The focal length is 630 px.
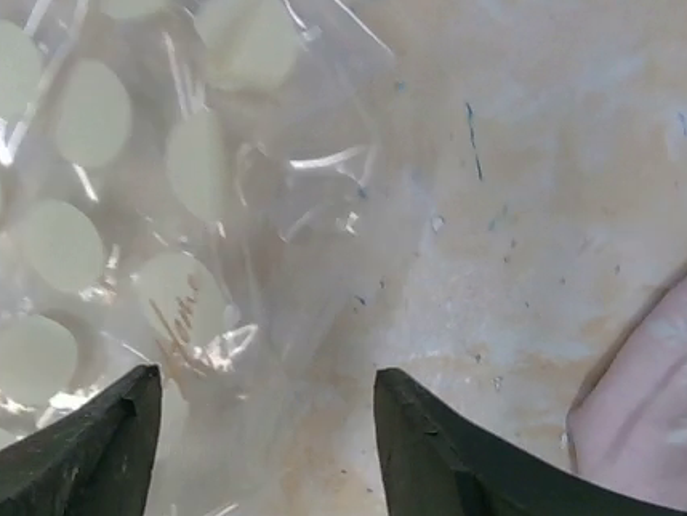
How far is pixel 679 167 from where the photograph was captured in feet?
0.69

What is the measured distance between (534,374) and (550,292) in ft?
0.09

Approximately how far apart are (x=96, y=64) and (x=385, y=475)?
6.02 inches

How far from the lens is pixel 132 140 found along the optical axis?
7.83 inches

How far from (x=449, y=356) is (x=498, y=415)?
26 millimetres

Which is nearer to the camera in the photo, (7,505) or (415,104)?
(7,505)

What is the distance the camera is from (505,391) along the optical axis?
211 millimetres

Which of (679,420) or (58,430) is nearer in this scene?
(58,430)

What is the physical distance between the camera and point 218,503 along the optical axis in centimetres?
20.7

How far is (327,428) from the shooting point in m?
0.21

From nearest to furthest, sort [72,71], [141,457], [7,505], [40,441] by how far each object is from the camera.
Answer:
[7,505] → [40,441] → [141,457] → [72,71]

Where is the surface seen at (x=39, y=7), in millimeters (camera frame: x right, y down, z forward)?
(-97, -80, 195)

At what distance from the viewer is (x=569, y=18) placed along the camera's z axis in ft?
0.68

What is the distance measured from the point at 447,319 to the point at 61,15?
15.8 cm

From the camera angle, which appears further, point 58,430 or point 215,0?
point 215,0

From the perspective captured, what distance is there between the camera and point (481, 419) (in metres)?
0.21

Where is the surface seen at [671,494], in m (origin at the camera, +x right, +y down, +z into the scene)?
(0.100, 0.072, 0.196)

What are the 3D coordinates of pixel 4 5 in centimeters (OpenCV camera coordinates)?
(-10.8, -8.1, 19.4)

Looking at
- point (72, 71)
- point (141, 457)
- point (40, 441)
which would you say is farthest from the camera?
point (72, 71)

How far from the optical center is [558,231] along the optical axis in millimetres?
209

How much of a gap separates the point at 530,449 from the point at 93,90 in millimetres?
186

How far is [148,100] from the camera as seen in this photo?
0.20 meters

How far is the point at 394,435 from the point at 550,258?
0.349ft
